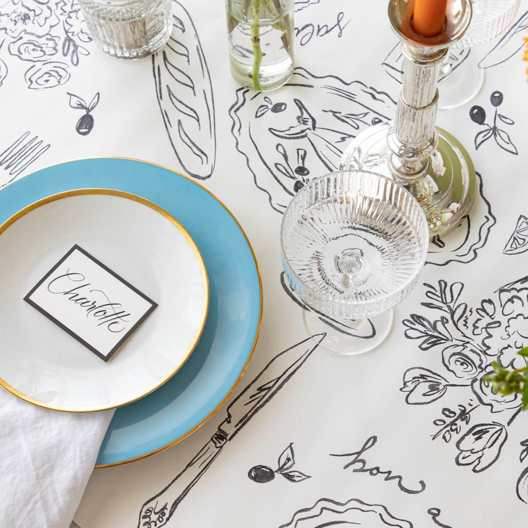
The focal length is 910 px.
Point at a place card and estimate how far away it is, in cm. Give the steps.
Position in the image: (90, 302)
Endpoints: (44, 276), (136, 328)
Apparent span = sqrt((136 - 44)^2 + (328 - 276)^2) = 106 px
Real span: about 8.7 cm
Depth = focal length * real span / apparent span = 910 * 8.7 / 106 = 74.7 cm
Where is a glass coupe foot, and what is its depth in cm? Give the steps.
Position in the image: (353, 337)
Endpoints: (307, 331), (388, 332)
Apparent span = sqrt((388 - 307)^2 + (332 - 331)^2) = 81 px
Real span: about 6.7 cm
Depth = focal length * real span / apparent span = 910 * 6.7 / 81 = 75.3 cm
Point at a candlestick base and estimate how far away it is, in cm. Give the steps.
Position in the image: (429, 187)
Endpoints: (352, 140), (472, 201)
Apparent span = sqrt((472 - 352)^2 + (201 - 140)^2) = 135 px
Real span: about 11.7 cm
Depth = focal length * real span / apparent span = 910 * 11.7 / 135 = 78.9 cm
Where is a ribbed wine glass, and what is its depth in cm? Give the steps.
Position in the image: (352, 252)
Endpoints: (344, 353), (360, 171)
Apparent span = sqrt((360 - 344)^2 + (353 - 171)^2) = 183 px
Real span: about 15.1 cm
Depth = focal length * real span / apparent span = 910 * 15.1 / 183 = 75.1 cm
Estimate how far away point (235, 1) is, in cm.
76.4
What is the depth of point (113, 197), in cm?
76.0
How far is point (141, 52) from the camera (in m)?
0.852
